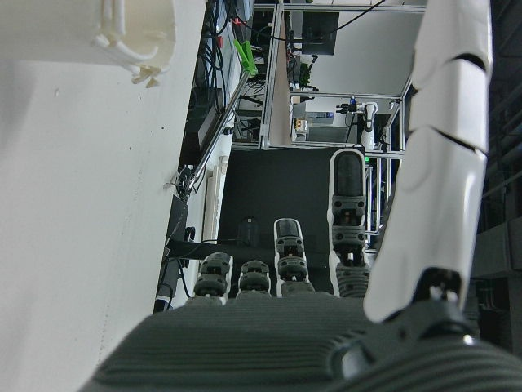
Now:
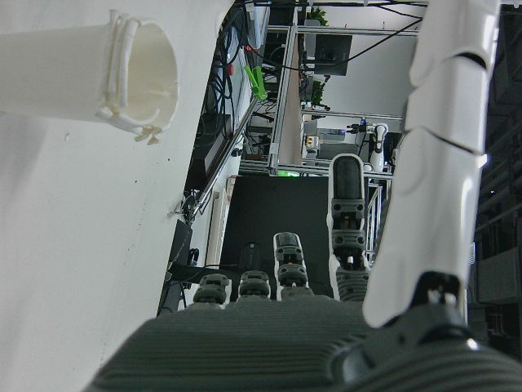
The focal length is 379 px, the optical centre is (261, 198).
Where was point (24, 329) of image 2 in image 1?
[22, 295]
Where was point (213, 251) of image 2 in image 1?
[209, 227]
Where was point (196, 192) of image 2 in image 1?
[191, 167]
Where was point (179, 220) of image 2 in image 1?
[174, 195]
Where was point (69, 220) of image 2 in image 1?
[63, 182]
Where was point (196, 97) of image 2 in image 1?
[187, 65]
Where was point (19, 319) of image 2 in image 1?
[15, 284]
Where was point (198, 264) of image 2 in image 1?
[195, 240]
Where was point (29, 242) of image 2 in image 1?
[22, 202]
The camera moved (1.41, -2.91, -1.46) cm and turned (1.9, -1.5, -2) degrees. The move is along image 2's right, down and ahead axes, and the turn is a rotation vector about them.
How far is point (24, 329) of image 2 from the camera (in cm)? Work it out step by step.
Match in image 1: (22, 295)
Lens distortion: small
Corrected for the turn = (22, 295) rotated by (-1.9, 1.5, 2) degrees = (30, 299)
Parallax in y = 299 - 329 = -30 px
Pixels from centre = 299 - 198 = 101 px
Depth = (focal length * move down - pixels from centre * move ahead) / parallax = (379 * (-2.91) - 101 * (-1.46)) / (-30) = (-1102.89 - (-147.46)) / (-30) = -955.43 / (-30) = 31.8 cm
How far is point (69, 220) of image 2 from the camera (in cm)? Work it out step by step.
Match in image 1: (63, 182)
Lens distortion: small
Corrected for the turn = (63, 182) rotated by (-1.9, 1.5, 2) degrees = (76, 188)
Parallax in y = 188 - 220 = -32 px
Pixels from centre = 188 - 198 = -10 px
Depth = (focal length * move down - pixels from centre * move ahead) / parallax = (379 * (-2.91) - (-10) * (-1.46)) / (-32) = (-1102.89 - 14.6) / (-32) = -1117.49 / (-32) = 34.9 cm
